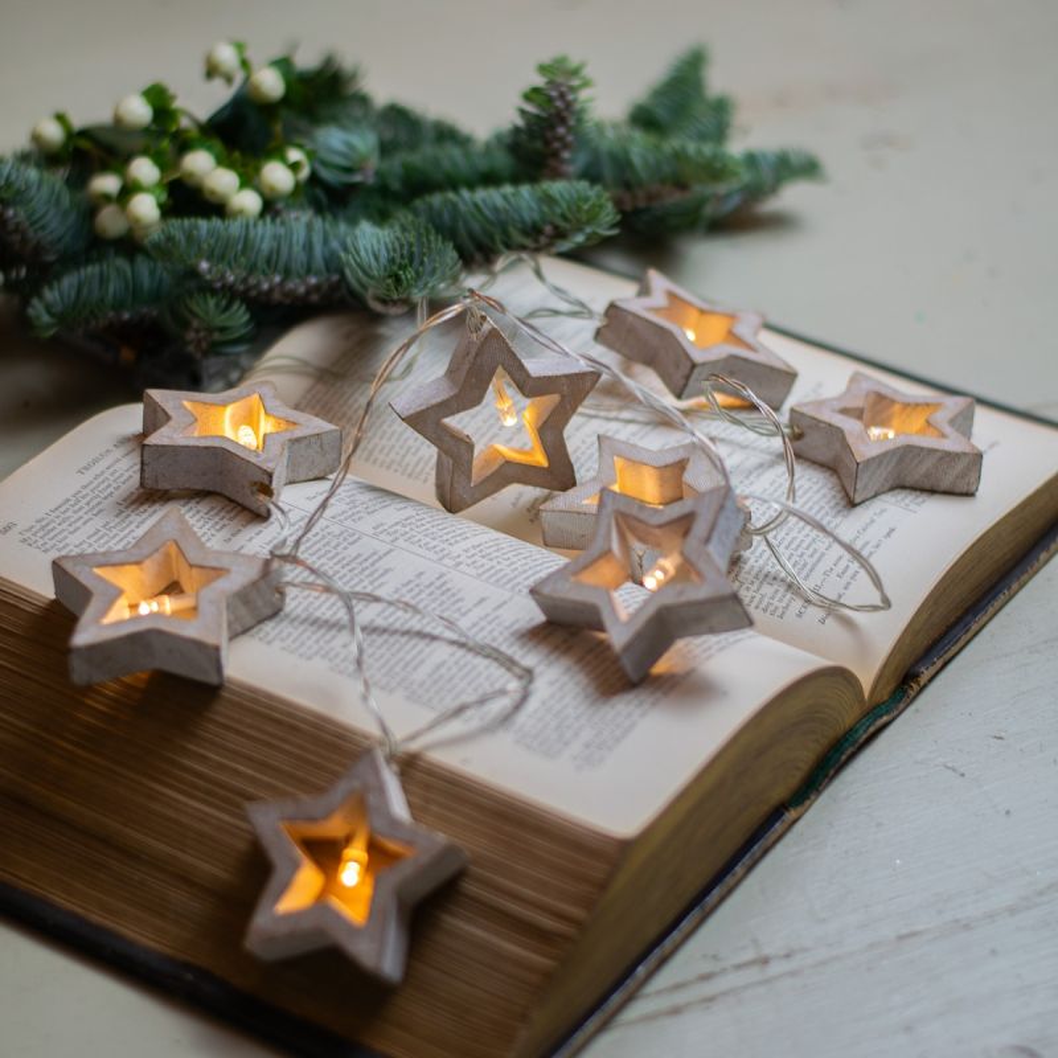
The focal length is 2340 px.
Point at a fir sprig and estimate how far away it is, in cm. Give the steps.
Pixel: (520, 217)
Endpoints: (419, 217), (618, 217)
Size in the image = 618 - 419 = 199 px
True size ≈ 6.5 cm
Distance = focal length · true size / size in the image = 2340 · 6.5 / 199 = 76.4 cm
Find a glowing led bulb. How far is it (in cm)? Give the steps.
Pixel: (355, 860)
Endpoints: (347, 888), (363, 827)
Size in the image = √((363 - 347)² + (888 - 827)²) = 63 px
True size ≈ 1.6 cm
Distance = focal length · true size / size in the image = 2340 · 1.6 / 63 = 59.4 cm
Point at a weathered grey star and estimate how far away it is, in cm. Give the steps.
Pixel: (347, 872)
Endpoints: (286, 956), (402, 790)
Size in the image = √((402 - 286)² + (956 - 790)²) = 203 px
True size ≈ 5.0 cm
Distance = focal length · true size / size in the image = 2340 · 5.0 / 203 = 57.6 cm
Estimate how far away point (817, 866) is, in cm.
63.1
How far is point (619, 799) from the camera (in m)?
0.57
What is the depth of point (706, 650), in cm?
61.6
